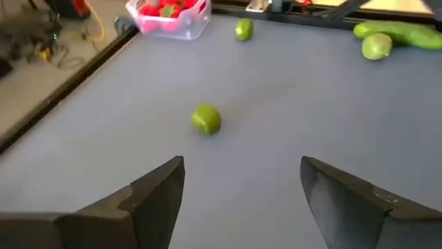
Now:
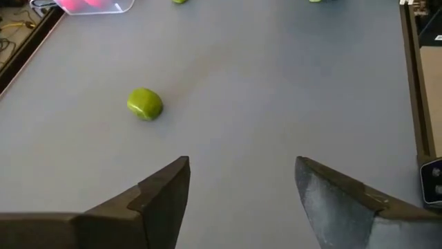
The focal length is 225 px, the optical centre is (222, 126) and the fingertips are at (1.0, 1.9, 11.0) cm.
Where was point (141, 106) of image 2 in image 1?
[205, 120]
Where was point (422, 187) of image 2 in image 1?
out of view
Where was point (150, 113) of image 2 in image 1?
[211, 128]
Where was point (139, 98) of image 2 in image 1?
[204, 112]
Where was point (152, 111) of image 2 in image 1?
[213, 126]
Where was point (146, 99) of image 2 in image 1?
[210, 114]
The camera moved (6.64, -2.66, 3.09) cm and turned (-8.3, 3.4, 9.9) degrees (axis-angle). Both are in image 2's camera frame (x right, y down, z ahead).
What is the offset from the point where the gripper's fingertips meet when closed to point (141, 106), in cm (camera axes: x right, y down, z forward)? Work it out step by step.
Match in image 1: (205, 120)
Lens distortion: small
Without the rotation = (205, 120) rotated by (8.3, -3.4, -9.9) degrees = (188, 91)
Parallax in x = 188 - 141 = 47 px
Pixels from centre = 188 - 222 = -34 px
Depth = (focal length * move right - pixels from centre * move ahead) / parallax = (225 * 6.64 - (-34) * 3.09) / 47 = (1494 - (-105.06)) / 47 = 1599.06 / 47 = 34.0 cm
Right of the camera = (x - centre x) * depth / focal length = (141 - 222) * 34.0 / 225 = -12.2 cm
Down from the camera = (y - centre y) * depth / focal length = (106 - 126) * 34.0 / 225 = -3.0 cm
From the fingertips = (right, down, depth) - fingertips = (-12.2, -3.0, 34.0) - (1.0, 1.9, 11.0) = (-13.2, -4.9, 23.0) cm
Between the fingers? no
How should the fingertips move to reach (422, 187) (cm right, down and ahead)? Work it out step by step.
Match in image 1: out of view, so can't triangulate
Depth ~ 24.3 cm
Right of the camera ~ 21.9 cm
Down from the camera ~ 6.7 cm
From the fingertips = (right, down, depth) - fingertips = (21.9, 6.7, 24.3) - (1.0, 1.9, 11.0) = (20.9, 4.8, 13.3) cm
Between the fingers? no
